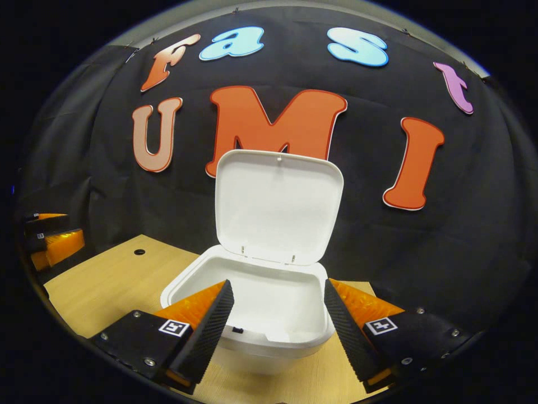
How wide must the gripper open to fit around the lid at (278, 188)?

The breadth of the lid at (278, 188) is about 0.195 m.

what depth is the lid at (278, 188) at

The depth of the lid at (278, 188) is 0.261 m.

